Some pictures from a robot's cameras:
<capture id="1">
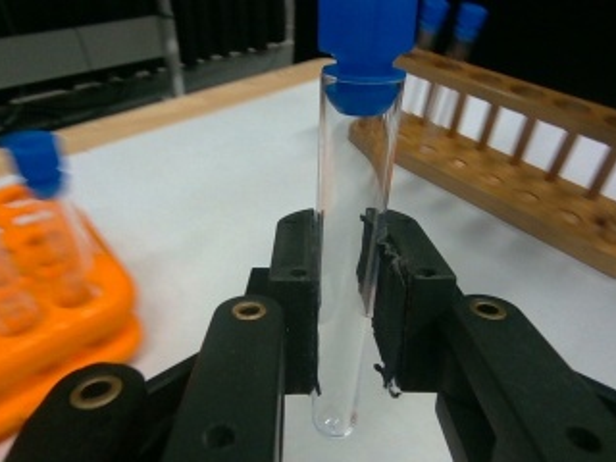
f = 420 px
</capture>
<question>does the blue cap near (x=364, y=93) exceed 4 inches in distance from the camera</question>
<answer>no</answer>
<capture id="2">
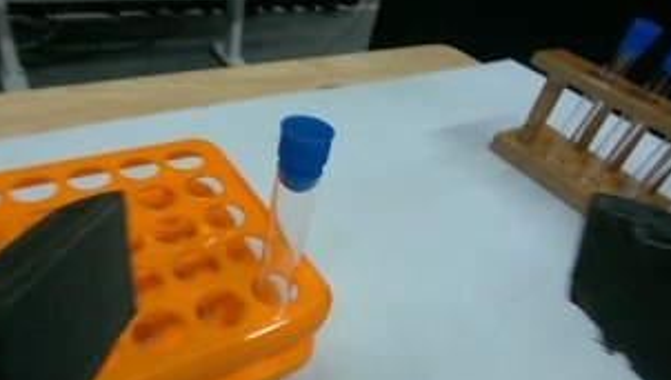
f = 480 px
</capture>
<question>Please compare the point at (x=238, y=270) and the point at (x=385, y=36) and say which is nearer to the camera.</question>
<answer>the point at (x=238, y=270)</answer>
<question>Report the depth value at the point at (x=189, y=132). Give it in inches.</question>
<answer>about 13.3 inches</answer>
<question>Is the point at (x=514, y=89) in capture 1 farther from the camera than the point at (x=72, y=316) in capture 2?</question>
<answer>yes</answer>
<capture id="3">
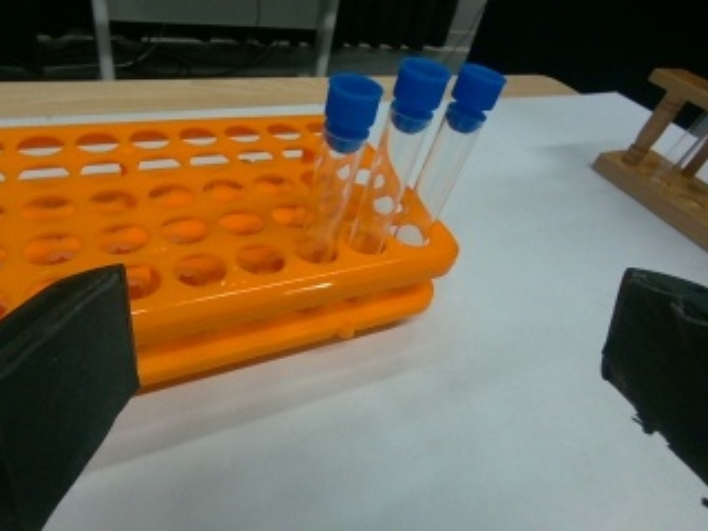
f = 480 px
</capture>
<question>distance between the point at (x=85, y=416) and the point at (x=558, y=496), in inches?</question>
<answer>about 7.1 inches</answer>
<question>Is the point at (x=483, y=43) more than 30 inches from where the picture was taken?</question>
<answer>yes</answer>
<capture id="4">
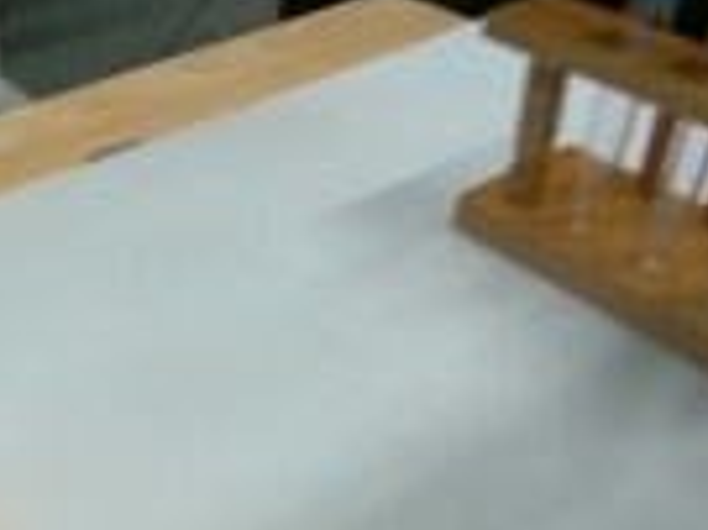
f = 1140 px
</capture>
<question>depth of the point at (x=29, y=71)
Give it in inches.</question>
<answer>about 76.8 inches</answer>
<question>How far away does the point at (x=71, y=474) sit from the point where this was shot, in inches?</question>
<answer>about 12.3 inches</answer>
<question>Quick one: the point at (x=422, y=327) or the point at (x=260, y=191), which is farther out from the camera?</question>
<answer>the point at (x=260, y=191)</answer>
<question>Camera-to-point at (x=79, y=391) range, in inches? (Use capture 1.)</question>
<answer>about 2.3 inches</answer>
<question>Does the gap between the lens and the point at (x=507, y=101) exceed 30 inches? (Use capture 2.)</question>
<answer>no</answer>
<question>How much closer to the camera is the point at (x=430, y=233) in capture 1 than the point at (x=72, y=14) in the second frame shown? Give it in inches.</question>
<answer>61.1 inches</answer>
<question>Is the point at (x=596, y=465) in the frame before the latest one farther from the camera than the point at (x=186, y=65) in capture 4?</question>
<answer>no</answer>
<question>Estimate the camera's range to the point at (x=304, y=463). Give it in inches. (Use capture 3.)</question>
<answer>about 6.8 inches</answer>
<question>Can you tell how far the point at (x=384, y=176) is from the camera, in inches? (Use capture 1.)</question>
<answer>about 2.9 inches</answer>
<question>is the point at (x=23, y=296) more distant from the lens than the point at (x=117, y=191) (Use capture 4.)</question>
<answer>no</answer>
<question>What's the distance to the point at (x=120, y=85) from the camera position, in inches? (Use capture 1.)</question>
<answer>about 78.5 inches</answer>
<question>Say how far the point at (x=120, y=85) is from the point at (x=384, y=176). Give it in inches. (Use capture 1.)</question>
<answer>about 88.2 inches</answer>
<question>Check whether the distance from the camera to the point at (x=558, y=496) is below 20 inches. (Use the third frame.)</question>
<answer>yes</answer>
